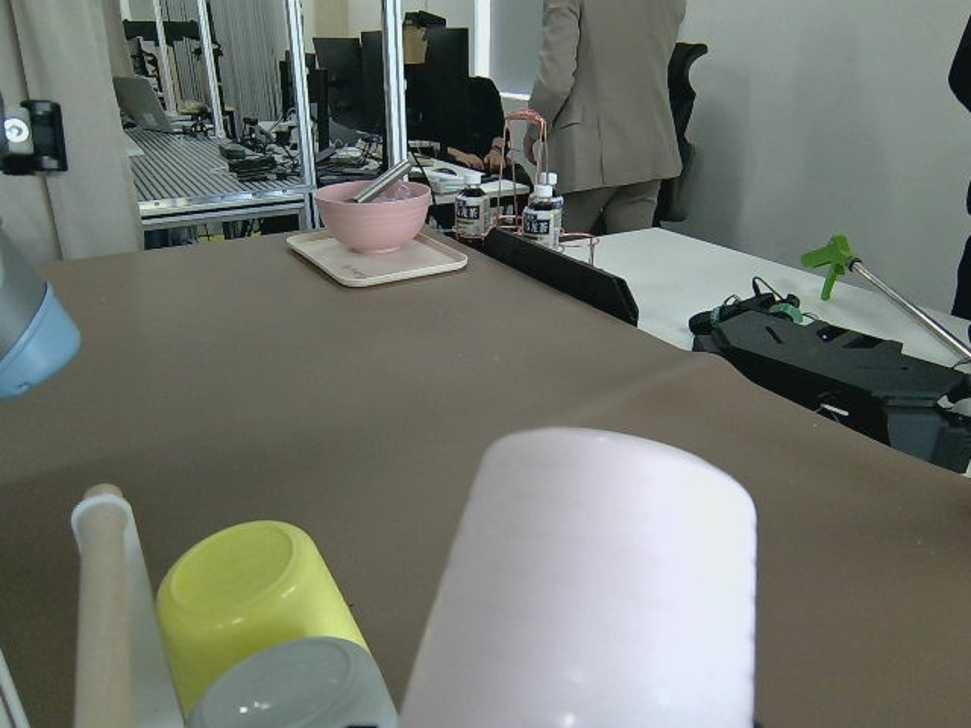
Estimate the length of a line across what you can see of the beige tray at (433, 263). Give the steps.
Real span ≈ 27.5 cm
Opposite edges: (301, 257), (467, 265)
Span in the image = √((467 - 301)² + (265 - 257)²) = 166 px
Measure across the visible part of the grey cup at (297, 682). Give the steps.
Real span ≈ 5.1 cm
Opposite edges: (214, 682), (384, 682)
Span in the image = 384 - 214 = 170 px
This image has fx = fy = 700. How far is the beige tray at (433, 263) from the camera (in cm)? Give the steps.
Distance = focal length × real span / span in the image = 700 × 27.5 / 166 = 116.0 cm
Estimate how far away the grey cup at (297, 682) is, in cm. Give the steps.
Distance = focal length × real span / span in the image = 700 × 5.1 / 170 = 21.0 cm
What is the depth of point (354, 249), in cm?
117.3
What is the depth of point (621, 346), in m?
0.836
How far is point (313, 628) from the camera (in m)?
0.247
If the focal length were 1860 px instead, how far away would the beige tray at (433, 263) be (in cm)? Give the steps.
Distance = focal length × real span / span in the image = 1860 × 27.5 / 166 = 308.1 cm
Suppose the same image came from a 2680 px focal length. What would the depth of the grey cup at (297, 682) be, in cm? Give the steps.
Distance = focal length × real span / span in the image = 2680 × 5.1 / 170 = 80.4 cm
